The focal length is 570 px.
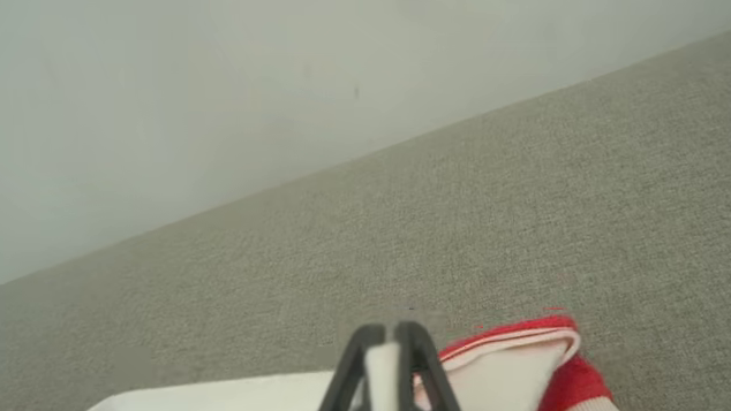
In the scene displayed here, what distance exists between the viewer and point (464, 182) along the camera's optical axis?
0.303 metres

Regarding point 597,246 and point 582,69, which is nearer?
point 597,246

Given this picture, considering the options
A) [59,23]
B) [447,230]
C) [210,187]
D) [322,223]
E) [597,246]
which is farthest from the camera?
[210,187]

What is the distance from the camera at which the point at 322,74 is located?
53.1 cm

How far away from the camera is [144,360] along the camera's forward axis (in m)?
0.291

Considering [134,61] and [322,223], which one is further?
[134,61]

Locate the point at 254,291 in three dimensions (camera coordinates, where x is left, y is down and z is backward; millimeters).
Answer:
(58, 45, -299)

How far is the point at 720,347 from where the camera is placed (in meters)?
0.166

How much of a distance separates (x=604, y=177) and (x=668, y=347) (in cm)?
10.1

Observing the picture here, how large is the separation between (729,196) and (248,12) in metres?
0.412

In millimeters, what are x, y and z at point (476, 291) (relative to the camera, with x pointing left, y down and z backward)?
(-46, 35, -229)

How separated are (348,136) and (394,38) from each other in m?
0.104

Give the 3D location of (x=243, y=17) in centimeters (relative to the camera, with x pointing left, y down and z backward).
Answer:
(10.2, -15.8, -51.2)

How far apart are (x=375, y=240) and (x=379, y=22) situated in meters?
0.268

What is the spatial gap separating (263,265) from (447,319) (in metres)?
0.130

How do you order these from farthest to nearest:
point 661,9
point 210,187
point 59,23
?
point 210,187 > point 59,23 > point 661,9

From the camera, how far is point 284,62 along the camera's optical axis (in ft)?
1.737

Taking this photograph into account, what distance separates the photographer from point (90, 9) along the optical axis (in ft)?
1.724

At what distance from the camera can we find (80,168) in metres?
0.623

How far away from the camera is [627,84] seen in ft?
1.052

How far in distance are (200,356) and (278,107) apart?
0.326 meters

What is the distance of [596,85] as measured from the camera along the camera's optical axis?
0.337 metres

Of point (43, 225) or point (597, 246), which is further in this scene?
point (43, 225)
